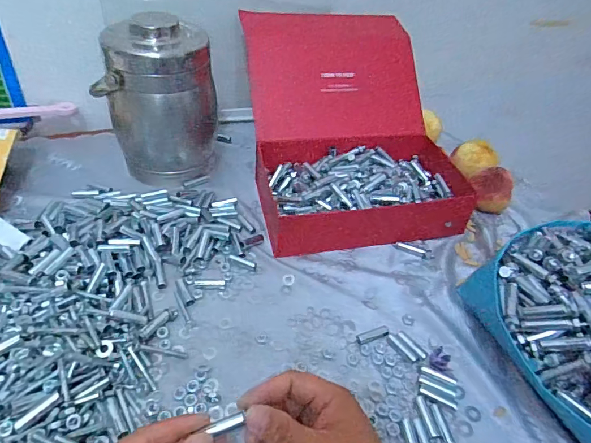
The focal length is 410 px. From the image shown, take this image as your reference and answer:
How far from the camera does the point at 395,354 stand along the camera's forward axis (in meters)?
0.47

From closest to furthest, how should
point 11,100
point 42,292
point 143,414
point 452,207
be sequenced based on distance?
1. point 143,414
2. point 42,292
3. point 452,207
4. point 11,100

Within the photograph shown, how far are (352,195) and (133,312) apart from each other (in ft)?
1.04

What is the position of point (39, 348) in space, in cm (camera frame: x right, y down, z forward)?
(-25.0, 12.4, 40.8)

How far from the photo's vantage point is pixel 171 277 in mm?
533

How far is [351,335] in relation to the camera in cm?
49.1

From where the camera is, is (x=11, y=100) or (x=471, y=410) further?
(x=11, y=100)

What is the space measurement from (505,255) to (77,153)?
0.69 m

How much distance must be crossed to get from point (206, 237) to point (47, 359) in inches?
9.04

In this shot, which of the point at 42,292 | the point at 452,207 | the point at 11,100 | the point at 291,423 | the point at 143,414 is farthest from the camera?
the point at 11,100

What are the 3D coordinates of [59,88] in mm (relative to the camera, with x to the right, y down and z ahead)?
(-415, -233, 715)

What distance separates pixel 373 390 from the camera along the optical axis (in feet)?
1.46

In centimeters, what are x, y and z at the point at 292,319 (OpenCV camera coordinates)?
(-0.4, 11.9, 50.4)

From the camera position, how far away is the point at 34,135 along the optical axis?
2.438ft

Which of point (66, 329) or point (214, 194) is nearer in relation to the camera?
point (66, 329)

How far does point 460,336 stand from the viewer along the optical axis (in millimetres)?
498

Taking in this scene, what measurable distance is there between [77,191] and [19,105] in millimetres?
222

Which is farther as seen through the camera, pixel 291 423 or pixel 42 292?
pixel 42 292

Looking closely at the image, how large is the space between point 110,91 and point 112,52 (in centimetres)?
5.3

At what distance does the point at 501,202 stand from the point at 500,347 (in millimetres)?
245

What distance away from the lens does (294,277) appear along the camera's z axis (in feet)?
1.81

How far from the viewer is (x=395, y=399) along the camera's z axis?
17.22 inches

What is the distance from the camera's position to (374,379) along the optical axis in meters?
0.45
